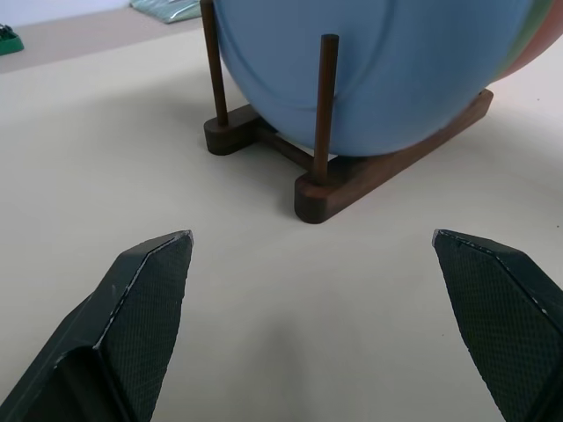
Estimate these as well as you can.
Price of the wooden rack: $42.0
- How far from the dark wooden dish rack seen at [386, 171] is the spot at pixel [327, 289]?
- Roughly 95 millimeters.
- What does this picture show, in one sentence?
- A dark wooden rack holding a large blue, rounded dish stands on a pale surface, with two black gripper fingers in the foreground.
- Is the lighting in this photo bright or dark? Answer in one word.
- Bright
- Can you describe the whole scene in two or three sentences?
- A dark wooden rack with upright pegs sits on a pale tabletop and holds a blue dish, with green and reddish edges visible behind it. Two black, textured gripper fingers reach in from the lower left and lower right. Part of a green object and a clear, shiny item can be seen near the top left.
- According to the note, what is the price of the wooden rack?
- The wooden rack is priced at $42.0.
